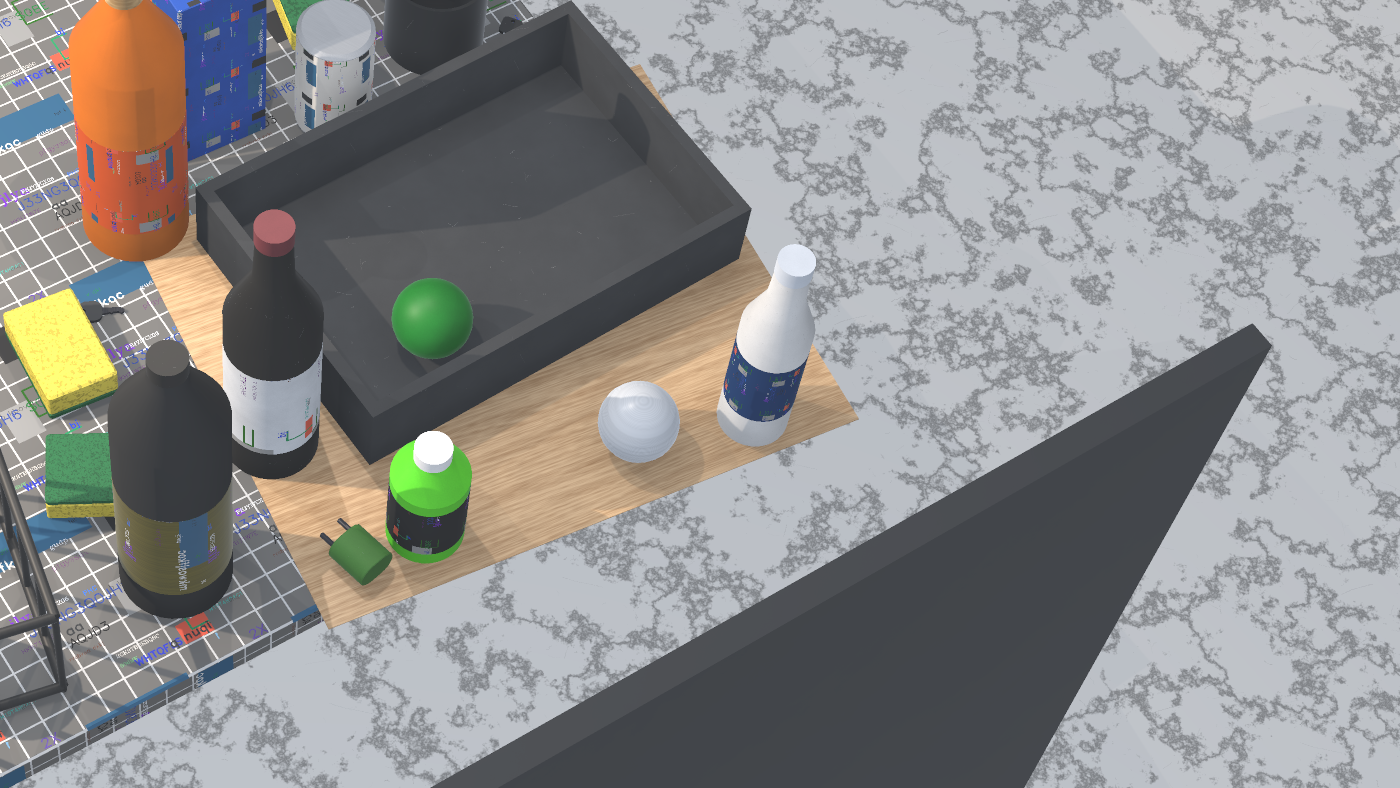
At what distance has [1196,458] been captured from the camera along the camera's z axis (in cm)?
198.5

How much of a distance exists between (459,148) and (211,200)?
9.75 inches

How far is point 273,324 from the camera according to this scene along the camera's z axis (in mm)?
2145

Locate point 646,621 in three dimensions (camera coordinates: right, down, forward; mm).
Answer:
(-57, 244, 3099)

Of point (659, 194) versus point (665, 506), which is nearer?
point (659, 194)

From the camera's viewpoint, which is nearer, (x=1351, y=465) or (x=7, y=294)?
(x=7, y=294)

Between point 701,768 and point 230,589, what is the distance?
0.56m

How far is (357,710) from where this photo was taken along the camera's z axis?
9.842 ft

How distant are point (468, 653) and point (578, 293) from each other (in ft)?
2.59

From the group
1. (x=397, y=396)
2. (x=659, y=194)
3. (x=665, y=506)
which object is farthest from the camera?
(x=665, y=506)

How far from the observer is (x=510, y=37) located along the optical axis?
2.49m

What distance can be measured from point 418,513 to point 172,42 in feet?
1.34

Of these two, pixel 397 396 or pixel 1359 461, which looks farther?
pixel 1359 461

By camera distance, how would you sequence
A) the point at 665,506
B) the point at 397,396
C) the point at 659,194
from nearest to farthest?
the point at 397,396
the point at 659,194
the point at 665,506

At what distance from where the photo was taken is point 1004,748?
2.32 meters

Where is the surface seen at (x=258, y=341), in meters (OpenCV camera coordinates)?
(-0.329, -0.039, 2.154)

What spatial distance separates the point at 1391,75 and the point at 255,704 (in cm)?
164.8

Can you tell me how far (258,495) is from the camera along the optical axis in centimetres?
231.0

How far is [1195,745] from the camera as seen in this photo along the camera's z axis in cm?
310.9

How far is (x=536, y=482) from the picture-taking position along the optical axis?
7.707 feet

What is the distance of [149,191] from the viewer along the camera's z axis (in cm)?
232.9

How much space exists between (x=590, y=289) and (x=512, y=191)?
0.566ft

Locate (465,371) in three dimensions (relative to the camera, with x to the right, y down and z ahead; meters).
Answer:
(-0.188, -0.018, 2.316)
